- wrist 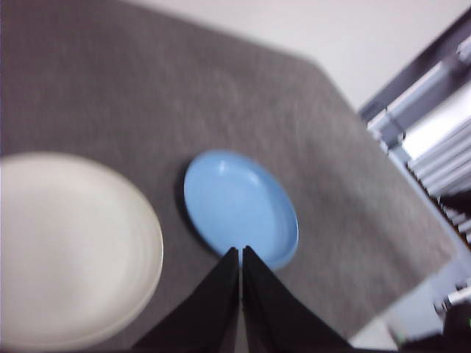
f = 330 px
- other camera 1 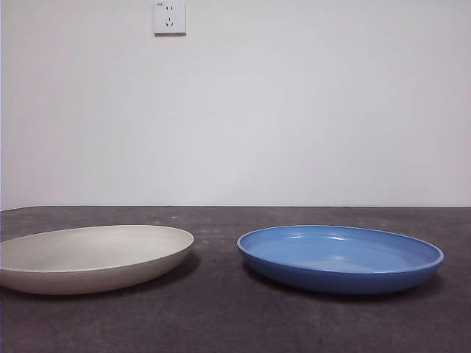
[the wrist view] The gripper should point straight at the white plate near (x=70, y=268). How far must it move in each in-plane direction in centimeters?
16.9 cm left / 12.9 cm down.
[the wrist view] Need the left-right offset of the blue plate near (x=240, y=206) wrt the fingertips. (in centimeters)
0.2 cm left.
